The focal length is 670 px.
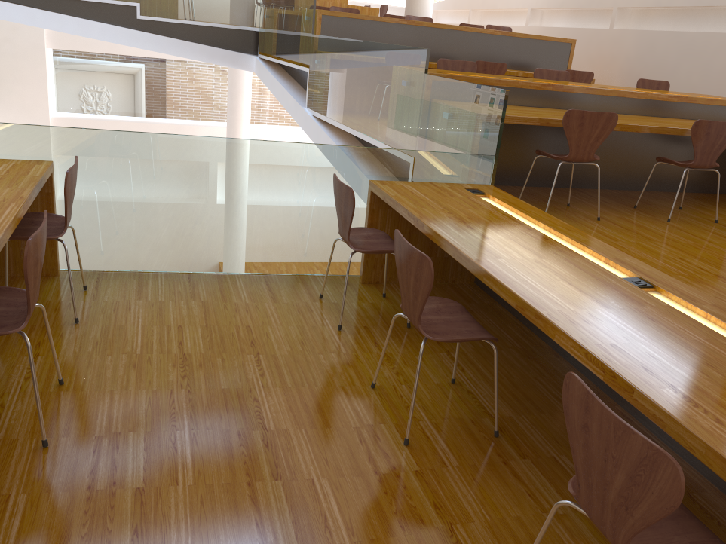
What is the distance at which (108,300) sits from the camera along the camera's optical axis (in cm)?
333

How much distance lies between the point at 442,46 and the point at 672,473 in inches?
278

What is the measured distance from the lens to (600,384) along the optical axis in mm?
2925

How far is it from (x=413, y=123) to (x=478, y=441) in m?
3.03

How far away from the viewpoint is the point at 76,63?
13119 millimetres

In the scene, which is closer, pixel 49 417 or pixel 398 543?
pixel 398 543

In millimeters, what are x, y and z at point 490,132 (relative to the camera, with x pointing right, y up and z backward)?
(755, 829, -3957)

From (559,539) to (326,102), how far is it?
5.51 meters

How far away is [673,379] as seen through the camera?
1709 millimetres

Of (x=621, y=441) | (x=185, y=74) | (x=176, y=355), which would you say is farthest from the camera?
(x=185, y=74)

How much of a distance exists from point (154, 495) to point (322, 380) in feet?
2.99

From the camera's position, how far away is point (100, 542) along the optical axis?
1812 mm

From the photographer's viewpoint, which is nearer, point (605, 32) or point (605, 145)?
point (605, 145)

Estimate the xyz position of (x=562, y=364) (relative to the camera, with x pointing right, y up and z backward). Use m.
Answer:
(0.94, -0.43, -3.13)

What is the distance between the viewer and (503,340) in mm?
3316

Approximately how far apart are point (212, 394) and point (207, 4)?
7.85 m

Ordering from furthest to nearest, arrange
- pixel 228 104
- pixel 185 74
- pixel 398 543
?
pixel 185 74, pixel 228 104, pixel 398 543

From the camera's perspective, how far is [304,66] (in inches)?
297

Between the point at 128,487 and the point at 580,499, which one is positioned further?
the point at 128,487

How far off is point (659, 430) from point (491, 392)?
659mm

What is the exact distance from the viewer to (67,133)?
11.2 feet

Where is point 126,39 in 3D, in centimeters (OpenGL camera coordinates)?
(-316, 311, -900)

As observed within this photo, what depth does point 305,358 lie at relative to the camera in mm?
2940
